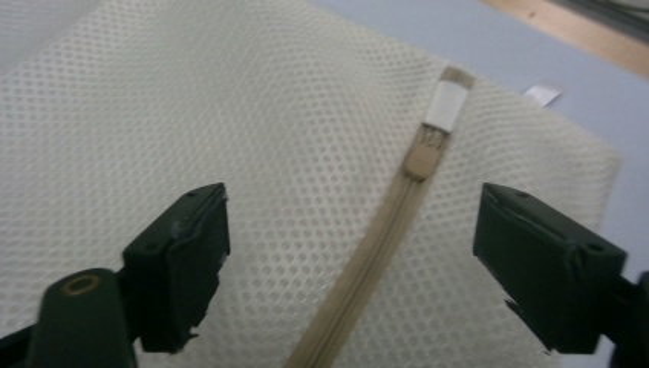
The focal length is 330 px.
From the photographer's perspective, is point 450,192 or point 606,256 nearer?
point 606,256

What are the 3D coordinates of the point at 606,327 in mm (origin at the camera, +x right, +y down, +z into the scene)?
(55, 28, 64)

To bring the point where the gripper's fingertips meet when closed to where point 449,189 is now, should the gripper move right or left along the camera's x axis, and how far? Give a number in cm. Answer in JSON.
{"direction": "right", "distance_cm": 4.0}

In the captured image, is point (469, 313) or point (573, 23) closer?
point (469, 313)

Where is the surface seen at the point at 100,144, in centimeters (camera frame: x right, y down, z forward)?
(-8.9, -1.5, 13.1)

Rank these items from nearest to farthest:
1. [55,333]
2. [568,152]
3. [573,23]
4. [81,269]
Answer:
[55,333] → [81,269] → [568,152] → [573,23]

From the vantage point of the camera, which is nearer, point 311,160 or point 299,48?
point 311,160

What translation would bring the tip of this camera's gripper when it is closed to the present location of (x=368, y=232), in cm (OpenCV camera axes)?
(0.7, 1.1, 0.9)

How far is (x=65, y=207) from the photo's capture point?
11.9cm

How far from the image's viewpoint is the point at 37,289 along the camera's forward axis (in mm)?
106

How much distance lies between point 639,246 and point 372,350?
0.384ft

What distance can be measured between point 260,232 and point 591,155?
0.138m

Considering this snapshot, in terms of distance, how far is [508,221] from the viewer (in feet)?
0.261

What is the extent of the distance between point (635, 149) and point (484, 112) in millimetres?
74

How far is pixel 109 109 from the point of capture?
13.8 cm

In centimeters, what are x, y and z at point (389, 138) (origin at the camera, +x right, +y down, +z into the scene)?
(2.7, -1.8, 13.7)

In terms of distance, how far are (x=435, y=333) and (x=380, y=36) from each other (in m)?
0.132

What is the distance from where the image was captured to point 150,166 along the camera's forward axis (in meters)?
0.129

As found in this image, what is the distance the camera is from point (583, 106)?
0.158 m

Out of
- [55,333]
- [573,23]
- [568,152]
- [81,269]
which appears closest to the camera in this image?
[55,333]

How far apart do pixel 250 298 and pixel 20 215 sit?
0.087 metres

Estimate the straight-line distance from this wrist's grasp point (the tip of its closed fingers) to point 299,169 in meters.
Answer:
0.028

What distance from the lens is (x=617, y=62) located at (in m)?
0.197

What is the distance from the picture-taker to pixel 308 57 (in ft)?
0.494

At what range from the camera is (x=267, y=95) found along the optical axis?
0.143m

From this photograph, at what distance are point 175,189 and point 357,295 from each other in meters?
0.078

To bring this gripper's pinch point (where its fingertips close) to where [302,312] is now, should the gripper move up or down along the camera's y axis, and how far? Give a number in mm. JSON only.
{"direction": "down", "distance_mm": 35}
